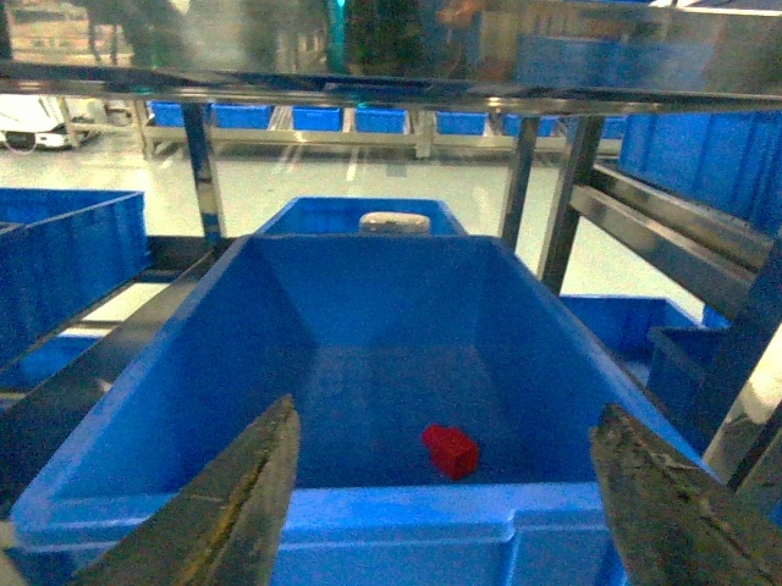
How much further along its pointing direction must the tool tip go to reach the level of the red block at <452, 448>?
Along where the gripper points, the separation between its tips and the red block at <452, 448> is 26.4 cm.
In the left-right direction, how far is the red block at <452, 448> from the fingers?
The left/right gap between the gripper fingers and the red block at <452, 448> measures 3.8 cm to the right.
